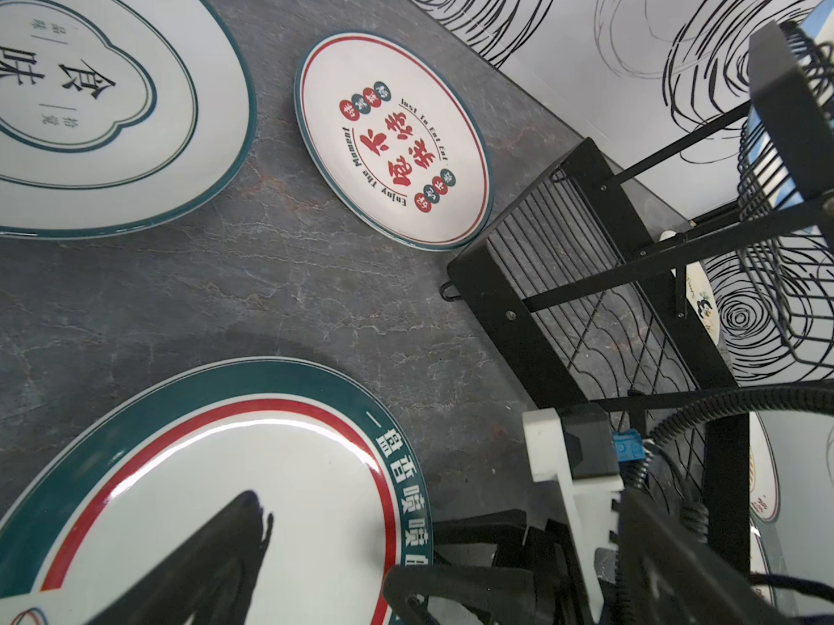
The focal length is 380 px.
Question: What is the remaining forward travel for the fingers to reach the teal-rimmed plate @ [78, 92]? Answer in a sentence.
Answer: The axial distance from the jaws to the teal-rimmed plate @ [78, 92] is 18.0 centimetres.

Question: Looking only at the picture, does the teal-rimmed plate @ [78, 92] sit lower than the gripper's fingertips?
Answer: No.

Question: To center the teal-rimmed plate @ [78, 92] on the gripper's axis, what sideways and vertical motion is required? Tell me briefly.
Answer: It's 20.3 centimetres left and 8.4 centimetres up.

